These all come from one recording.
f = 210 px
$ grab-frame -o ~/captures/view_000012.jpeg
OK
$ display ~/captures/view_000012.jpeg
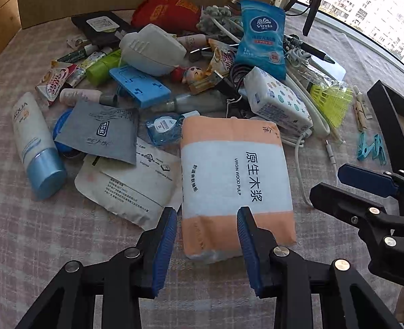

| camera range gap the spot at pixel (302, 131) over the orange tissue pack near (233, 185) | 6 centimeters |
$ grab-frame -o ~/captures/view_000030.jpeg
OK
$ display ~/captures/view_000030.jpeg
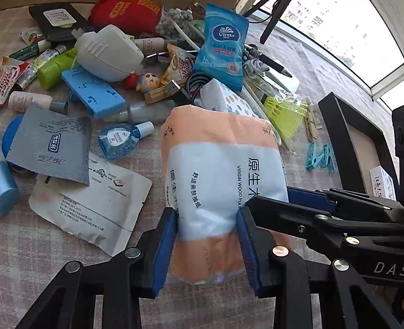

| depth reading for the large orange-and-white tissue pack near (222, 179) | 12 centimeters |
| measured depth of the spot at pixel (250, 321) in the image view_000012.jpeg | 14 centimeters |
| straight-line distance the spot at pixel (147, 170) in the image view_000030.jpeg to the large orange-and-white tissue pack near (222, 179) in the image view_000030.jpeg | 9 centimeters |
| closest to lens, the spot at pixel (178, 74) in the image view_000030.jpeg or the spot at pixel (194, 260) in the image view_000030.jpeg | The spot at pixel (194, 260) in the image view_000030.jpeg |
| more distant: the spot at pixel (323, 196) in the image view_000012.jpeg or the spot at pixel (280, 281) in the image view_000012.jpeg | The spot at pixel (323, 196) in the image view_000012.jpeg |
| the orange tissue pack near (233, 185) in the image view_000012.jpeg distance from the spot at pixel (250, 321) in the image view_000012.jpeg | 13 centimeters |
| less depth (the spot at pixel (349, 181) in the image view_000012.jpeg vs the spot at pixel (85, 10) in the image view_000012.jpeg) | The spot at pixel (349, 181) in the image view_000012.jpeg |
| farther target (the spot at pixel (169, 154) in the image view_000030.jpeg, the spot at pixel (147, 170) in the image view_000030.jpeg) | The spot at pixel (147, 170) in the image view_000030.jpeg |
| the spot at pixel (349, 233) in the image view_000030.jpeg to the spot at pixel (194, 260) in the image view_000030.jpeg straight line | 8 centimeters |
